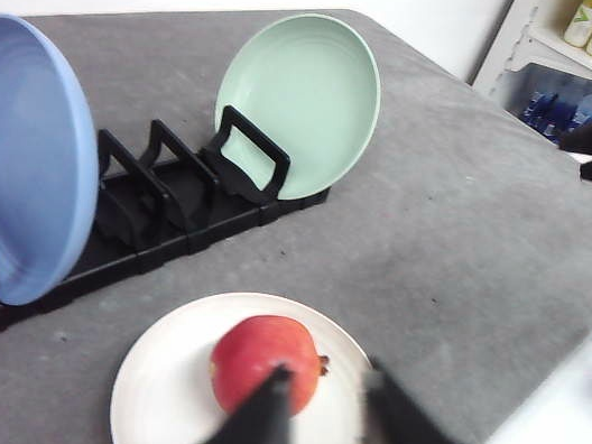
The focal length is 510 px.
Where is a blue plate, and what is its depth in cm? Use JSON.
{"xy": [26, 155], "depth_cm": 39.2}
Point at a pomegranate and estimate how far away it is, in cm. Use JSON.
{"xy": [265, 342], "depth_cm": 34.6}
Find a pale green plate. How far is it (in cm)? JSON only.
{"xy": [303, 80], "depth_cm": 57.7}
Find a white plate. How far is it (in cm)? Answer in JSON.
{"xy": [165, 410], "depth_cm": 36.8}
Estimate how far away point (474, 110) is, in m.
0.93
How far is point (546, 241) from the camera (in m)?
0.69
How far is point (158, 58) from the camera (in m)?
0.74
